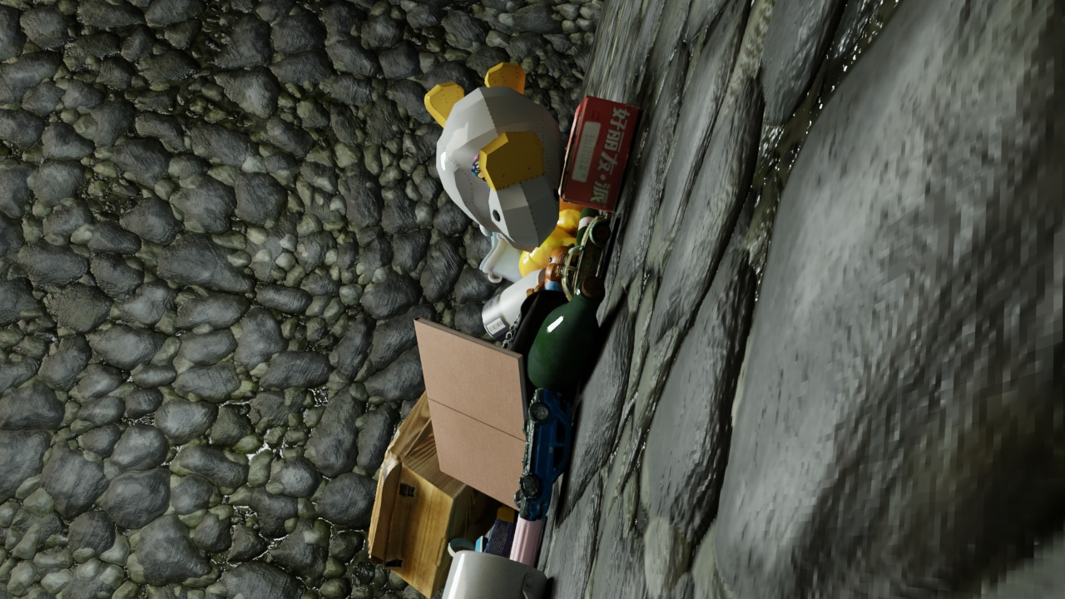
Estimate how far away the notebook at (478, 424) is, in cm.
81.7
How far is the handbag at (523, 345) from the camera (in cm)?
84.9
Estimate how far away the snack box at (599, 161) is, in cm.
89.7
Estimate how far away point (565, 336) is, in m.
0.639
